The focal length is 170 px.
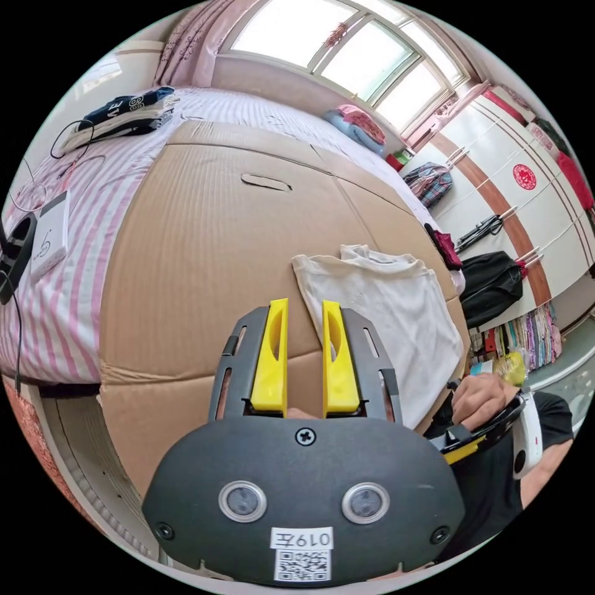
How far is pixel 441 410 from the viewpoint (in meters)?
0.53

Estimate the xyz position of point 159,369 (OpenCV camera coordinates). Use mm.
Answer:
(-202, 94, 190)

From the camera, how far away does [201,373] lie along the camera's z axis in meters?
0.22

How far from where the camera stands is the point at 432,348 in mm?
527

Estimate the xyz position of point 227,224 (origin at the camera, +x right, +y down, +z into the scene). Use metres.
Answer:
(-0.160, -0.170, 0.337)

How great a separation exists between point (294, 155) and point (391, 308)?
0.79 m

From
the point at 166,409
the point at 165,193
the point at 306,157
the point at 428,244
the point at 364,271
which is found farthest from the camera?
the point at 428,244

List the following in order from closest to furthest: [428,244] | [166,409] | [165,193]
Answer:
[166,409] < [165,193] < [428,244]

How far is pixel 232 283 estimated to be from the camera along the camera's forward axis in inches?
11.60

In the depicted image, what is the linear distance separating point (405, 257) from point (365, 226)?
0.24m

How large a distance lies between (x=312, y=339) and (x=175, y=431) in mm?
276

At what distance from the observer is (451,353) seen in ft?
1.99

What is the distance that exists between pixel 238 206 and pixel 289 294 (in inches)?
10.07

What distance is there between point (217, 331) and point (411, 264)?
0.76 meters

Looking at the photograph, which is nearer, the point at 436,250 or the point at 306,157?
the point at 306,157

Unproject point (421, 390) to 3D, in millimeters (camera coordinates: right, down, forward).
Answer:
(370, 265, 414)

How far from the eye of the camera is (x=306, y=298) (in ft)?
1.16

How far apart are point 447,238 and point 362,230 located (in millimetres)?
1528

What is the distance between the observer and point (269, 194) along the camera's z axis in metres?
0.44

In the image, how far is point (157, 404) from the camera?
0.553 ft

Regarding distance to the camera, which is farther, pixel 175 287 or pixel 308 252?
pixel 308 252

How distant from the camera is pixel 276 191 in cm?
46.3
